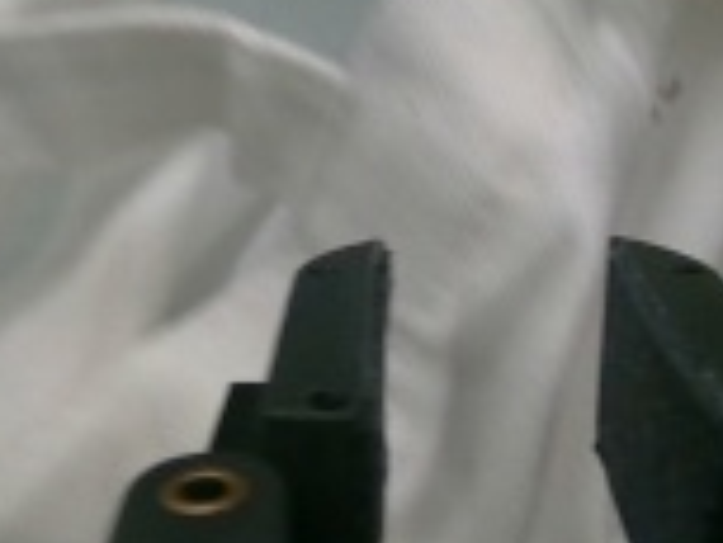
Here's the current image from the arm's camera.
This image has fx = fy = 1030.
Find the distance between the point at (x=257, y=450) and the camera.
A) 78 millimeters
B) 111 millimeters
A
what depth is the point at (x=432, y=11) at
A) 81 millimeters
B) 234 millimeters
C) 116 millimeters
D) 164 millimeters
D
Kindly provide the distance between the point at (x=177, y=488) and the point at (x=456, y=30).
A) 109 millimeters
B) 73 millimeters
A
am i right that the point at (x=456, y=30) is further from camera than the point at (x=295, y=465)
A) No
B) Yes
B
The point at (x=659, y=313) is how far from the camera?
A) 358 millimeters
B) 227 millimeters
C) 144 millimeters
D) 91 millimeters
D
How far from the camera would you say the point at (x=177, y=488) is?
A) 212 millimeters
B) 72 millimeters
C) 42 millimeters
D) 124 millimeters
B
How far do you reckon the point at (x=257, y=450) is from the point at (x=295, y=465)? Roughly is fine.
4 millimeters
